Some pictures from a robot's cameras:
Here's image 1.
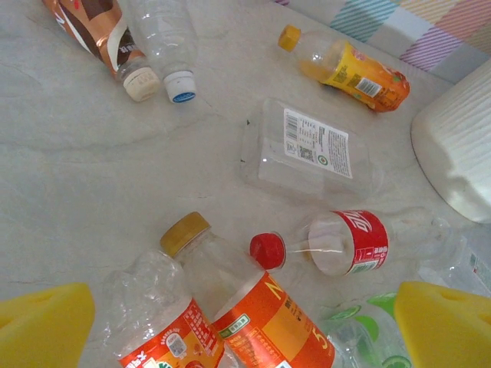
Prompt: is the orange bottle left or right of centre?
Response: Right

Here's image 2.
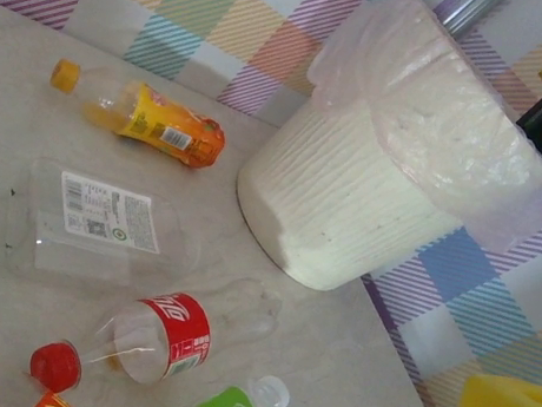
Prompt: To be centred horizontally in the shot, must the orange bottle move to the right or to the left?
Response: Right

